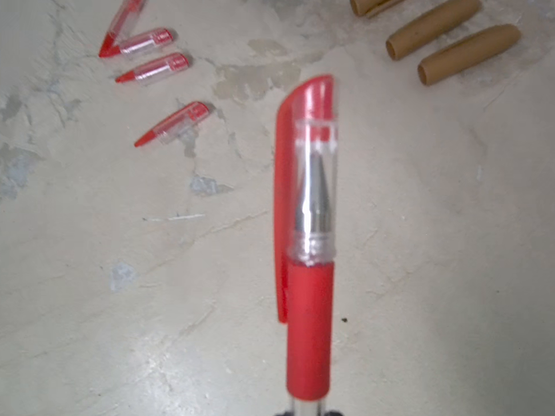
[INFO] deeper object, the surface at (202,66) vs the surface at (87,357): the surface at (202,66)
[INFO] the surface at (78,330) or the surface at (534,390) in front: the surface at (534,390)
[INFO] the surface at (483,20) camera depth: 234 mm
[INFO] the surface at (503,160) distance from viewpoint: 207 mm
